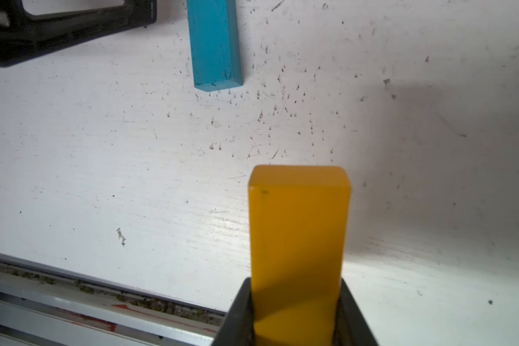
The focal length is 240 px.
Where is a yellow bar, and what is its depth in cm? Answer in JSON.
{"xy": [299, 197], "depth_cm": 6.8}
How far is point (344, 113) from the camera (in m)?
0.155
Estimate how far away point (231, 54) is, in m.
0.156
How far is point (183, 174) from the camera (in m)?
0.181
